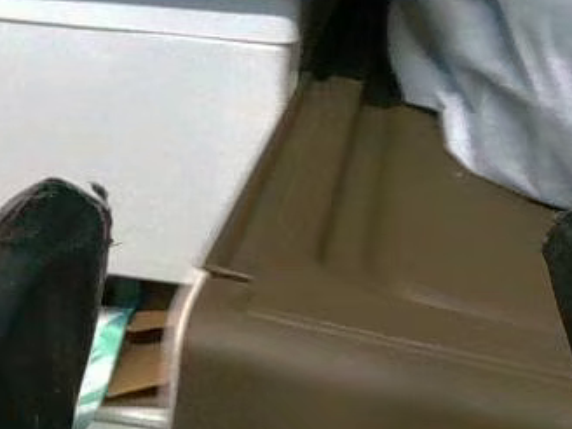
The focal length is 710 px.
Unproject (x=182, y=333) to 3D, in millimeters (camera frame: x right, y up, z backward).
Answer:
(-26, -30, -180)

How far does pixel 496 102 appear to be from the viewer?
32.2 cm

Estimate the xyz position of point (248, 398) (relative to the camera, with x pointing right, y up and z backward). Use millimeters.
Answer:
(-10, -47, -182)

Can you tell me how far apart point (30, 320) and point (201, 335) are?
4.46 inches

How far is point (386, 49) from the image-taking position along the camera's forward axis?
0.389 meters

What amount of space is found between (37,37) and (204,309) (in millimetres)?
210

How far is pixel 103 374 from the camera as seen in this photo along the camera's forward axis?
44.6 cm

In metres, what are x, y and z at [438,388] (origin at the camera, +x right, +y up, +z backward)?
(0.038, -0.043, -0.177)

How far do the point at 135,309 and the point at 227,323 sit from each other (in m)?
0.289

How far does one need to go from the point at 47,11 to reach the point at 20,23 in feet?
0.055

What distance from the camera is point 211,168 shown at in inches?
14.43

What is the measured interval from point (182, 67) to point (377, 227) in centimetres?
13.8

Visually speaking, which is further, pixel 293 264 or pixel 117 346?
pixel 117 346

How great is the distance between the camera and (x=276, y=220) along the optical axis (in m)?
0.229

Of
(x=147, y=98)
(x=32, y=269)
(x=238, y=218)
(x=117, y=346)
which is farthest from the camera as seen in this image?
(x=117, y=346)

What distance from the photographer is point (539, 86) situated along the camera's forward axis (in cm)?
29.6

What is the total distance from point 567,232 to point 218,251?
0.409 feet

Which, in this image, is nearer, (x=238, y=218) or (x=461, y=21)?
(x=238, y=218)

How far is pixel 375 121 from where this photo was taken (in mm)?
330

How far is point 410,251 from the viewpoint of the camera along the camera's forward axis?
0.801 ft

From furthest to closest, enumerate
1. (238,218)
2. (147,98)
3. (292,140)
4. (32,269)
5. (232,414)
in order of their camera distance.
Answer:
1. (147,98)
2. (292,140)
3. (238,218)
4. (232,414)
5. (32,269)

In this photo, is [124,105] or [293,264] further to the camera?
[124,105]

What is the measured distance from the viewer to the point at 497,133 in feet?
1.044
